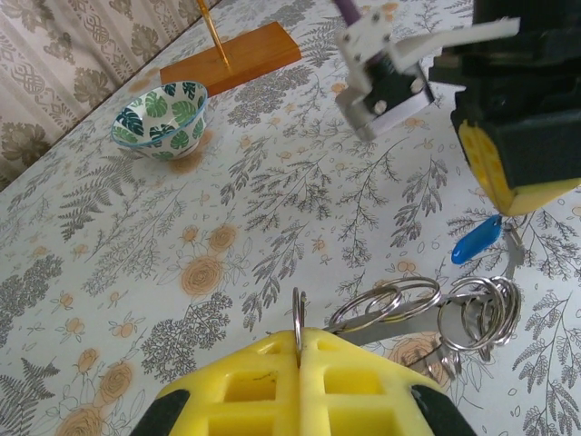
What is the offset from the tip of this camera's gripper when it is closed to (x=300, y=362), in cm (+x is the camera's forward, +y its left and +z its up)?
(-2.0, 0.0, 0.4)

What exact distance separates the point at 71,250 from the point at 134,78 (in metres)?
0.377

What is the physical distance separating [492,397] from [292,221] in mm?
202

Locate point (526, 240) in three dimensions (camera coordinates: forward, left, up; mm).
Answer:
(265, -177, -16)

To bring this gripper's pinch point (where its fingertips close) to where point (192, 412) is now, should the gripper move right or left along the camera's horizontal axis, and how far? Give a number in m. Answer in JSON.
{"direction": "left", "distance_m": 0.019}

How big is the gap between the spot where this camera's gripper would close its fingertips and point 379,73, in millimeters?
121

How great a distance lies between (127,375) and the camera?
279 mm

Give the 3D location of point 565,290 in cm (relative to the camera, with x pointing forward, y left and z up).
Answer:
(23.7, -18.4, -4.8)

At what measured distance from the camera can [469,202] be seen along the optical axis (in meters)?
0.299

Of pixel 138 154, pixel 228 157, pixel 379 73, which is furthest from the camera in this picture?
pixel 138 154

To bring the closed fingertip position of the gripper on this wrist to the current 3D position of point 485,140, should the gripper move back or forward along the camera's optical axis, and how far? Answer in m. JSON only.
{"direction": "forward", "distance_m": 0.089}

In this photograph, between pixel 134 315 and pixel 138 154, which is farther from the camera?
pixel 138 154

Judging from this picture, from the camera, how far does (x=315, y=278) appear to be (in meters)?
0.291

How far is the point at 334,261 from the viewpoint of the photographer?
0.972 ft

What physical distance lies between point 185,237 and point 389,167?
215 mm

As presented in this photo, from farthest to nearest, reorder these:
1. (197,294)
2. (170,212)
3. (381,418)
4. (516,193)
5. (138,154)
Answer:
(138,154) > (170,212) > (197,294) > (516,193) > (381,418)

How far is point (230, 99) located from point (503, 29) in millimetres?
403

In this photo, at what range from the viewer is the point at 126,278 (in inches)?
13.49

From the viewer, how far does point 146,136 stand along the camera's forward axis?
456 mm

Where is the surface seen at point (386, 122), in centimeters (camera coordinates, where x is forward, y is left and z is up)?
(16.4, -4.3, 4.5)

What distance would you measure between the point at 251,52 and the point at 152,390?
0.473 metres

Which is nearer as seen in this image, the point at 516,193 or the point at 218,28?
the point at 516,193

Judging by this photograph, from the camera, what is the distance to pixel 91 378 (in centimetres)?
28.6

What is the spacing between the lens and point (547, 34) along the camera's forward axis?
0.129 metres

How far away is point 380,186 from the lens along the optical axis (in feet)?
1.095

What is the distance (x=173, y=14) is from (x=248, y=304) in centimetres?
65.7

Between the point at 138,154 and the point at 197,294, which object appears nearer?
the point at 197,294
